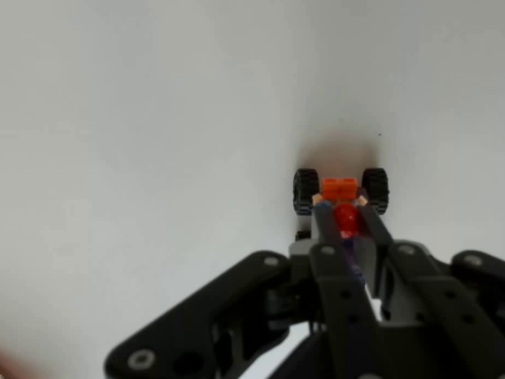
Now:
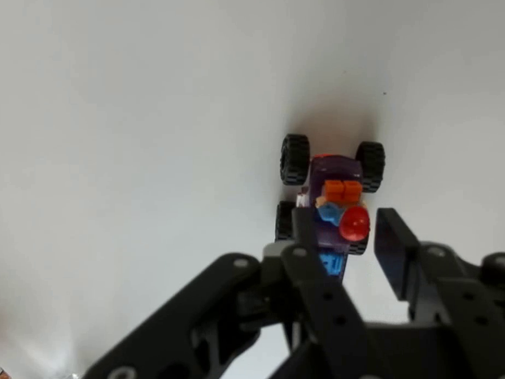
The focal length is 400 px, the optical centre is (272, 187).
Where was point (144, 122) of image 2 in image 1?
[168, 178]
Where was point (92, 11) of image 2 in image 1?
[114, 90]
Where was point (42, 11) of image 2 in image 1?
[72, 96]
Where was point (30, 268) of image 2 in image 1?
[76, 323]
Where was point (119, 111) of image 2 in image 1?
[145, 172]
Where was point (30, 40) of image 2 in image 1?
[63, 121]
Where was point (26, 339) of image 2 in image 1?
out of view
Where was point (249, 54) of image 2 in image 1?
[254, 108]
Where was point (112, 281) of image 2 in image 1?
hidden
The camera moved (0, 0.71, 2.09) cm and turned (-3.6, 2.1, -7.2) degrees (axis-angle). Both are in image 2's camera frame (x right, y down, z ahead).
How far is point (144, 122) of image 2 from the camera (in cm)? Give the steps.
Match in image 1: (168, 178)
Lens distortion: small
With the camera's turn undone = (168, 178) rotated by (3.6, -2.1, 7.2) degrees = (155, 139)
Shift in y = 139 - 122 = 17 px
Pixels from centre = 139 - 187 = -48 px
Depth = (focal length * move down - pixels from centre * move ahead) / shift = (400 * 0.71 - (-48) * 2.09) / 17 = (284 - (-100.32)) / 17 = 384.32 / 17 = 22.6 cm
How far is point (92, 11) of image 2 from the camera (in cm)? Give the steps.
Match in image 1: (114, 90)
Lens distortion: small
With the camera's turn undone = (114, 90) rotated by (3.6, -2.1, 7.2) degrees = (109, 41)
Shift in y = 41 - 11 = 30 px
Pixels from centre = 41 - 187 = -146 px
Depth = (focal length * move down - pixels from centre * move ahead) / shift = (400 * 0.71 - (-146) * 2.09) / 30 = (284 - (-305.14)) / 30 = 589.14 / 30 = 19.6 cm
